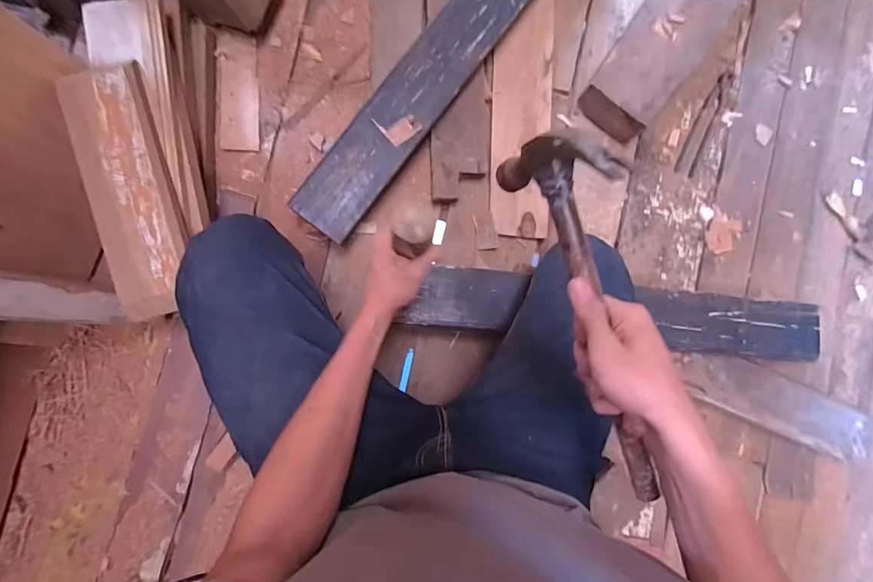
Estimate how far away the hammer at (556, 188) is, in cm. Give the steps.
Opposite edges: (506, 159), (658, 499)
True size across the view ≈ 29.3 cm
Size in pixels = √((658 − 506)² + (499 − 159)²) = 372 px
Focal length ≈ 430 px
Depth = focal length × true size / size in pixels = 430 × 29.3 / 372 = 33.9 cm
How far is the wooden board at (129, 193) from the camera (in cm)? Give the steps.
Opposite edges: (92, 67), (165, 315)
True size across the view ≈ 35.5 cm
Size in pixels = √((165 − 92)² + (315 − 67)²) = 259 px
Depth = focal length × true size / size in pixels = 430 × 35.5 / 259 = 58.9 cm
